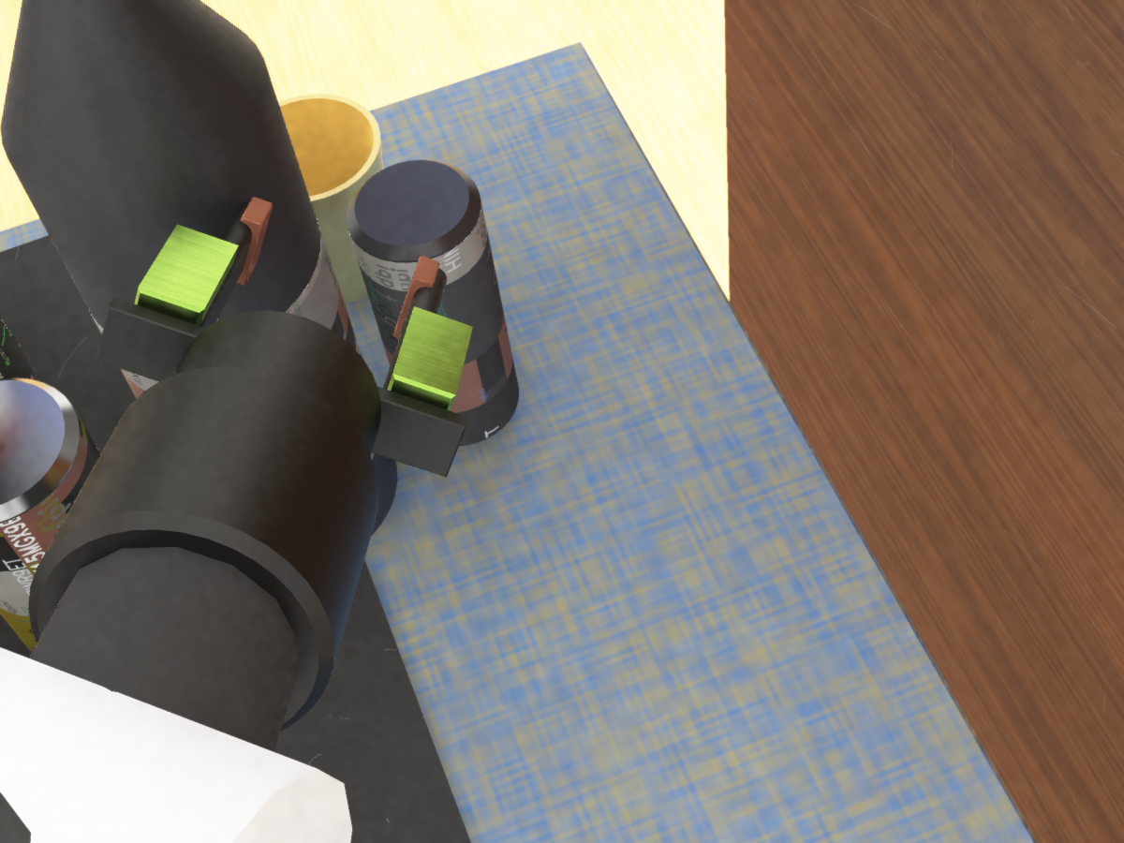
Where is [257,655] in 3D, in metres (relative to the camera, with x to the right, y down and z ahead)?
(-0.065, 0.050, 0.341)

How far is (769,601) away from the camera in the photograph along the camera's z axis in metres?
0.655

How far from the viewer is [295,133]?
745 mm

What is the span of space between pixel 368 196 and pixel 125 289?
0.124m

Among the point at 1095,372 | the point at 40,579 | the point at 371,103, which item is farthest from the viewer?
the point at 371,103

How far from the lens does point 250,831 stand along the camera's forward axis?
0.914 ft

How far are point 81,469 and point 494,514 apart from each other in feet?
0.599

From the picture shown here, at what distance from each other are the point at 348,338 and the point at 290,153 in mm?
97

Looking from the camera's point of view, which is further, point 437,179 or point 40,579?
point 437,179

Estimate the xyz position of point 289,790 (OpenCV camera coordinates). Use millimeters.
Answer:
(-49, 67, 290)

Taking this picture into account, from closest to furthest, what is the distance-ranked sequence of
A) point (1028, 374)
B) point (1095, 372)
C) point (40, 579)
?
point (40, 579)
point (1095, 372)
point (1028, 374)

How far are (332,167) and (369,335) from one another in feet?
0.273

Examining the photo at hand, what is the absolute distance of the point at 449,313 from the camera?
63.6cm

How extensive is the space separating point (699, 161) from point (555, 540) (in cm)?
104.2

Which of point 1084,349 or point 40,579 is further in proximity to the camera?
point 1084,349

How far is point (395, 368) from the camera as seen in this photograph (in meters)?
0.458

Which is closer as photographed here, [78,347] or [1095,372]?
[1095,372]

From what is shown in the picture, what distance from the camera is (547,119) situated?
32.59 inches

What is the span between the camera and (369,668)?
0.652 meters

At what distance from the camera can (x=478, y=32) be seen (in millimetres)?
1810

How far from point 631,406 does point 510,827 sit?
0.201 m

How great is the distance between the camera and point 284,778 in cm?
29.0

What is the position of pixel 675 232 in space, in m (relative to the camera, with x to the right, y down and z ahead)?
(0.055, -0.092, 0.775)
